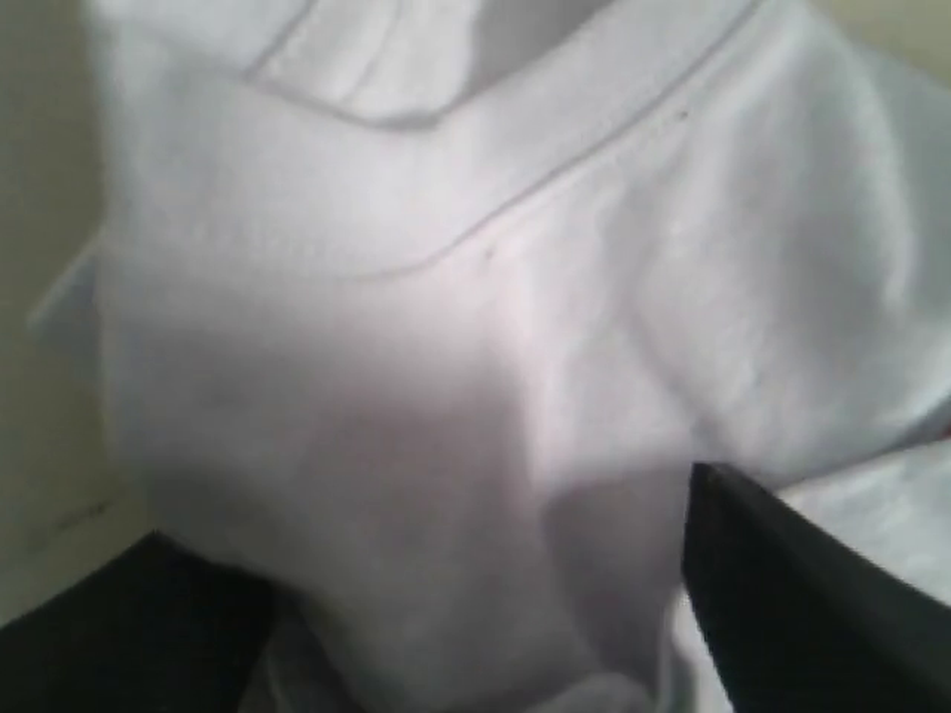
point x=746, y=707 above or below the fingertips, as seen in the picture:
below
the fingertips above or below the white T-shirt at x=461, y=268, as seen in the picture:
below
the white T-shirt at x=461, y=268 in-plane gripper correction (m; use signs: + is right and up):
[-0.003, 0.040]
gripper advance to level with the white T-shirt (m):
0.008
